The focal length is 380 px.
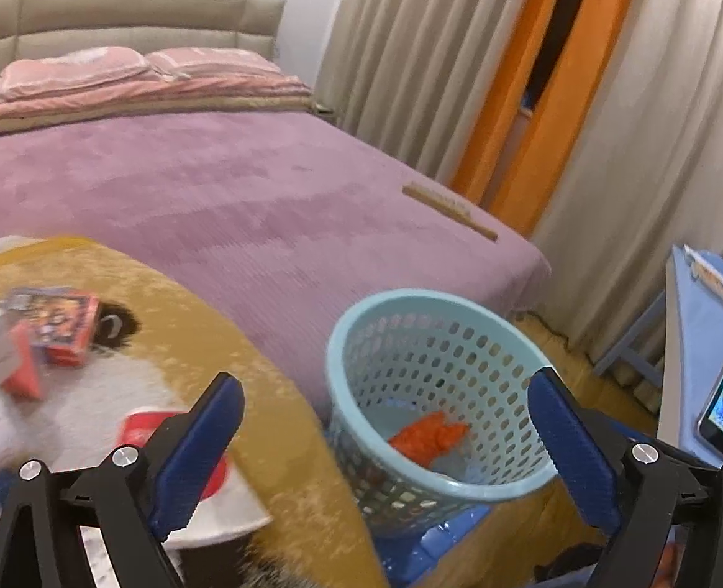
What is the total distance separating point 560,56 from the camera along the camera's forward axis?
1.298 meters

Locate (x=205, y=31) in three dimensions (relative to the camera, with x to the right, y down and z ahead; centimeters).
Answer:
(-87.4, -138.7, 157.7)

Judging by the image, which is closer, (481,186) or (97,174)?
(97,174)

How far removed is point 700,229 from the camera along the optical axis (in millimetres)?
1081

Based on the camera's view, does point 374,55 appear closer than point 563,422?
No

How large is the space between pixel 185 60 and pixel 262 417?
1.632 m

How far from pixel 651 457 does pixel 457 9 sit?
2.095 m

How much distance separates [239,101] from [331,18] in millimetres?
1303

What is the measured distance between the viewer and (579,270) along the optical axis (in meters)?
1.545

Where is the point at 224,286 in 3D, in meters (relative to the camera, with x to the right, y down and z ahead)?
(-0.225, -0.011, 0.601)

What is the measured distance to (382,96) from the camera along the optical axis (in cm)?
200.3

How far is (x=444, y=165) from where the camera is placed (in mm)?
1831

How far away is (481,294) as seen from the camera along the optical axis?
876 millimetres

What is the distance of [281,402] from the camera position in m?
0.249

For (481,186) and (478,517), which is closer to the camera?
(478,517)

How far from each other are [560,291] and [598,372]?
1.448ft

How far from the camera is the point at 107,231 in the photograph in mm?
611

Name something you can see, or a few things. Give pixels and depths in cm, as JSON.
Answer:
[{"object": "purple cover", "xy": [189, 196], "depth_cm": 79.3}, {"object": "light blue perforated basket", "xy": [487, 488], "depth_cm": 25.4}, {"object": "red card box", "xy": [64, 324], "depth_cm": 21.1}, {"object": "wooden brush", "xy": [450, 212], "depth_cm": 111.2}]
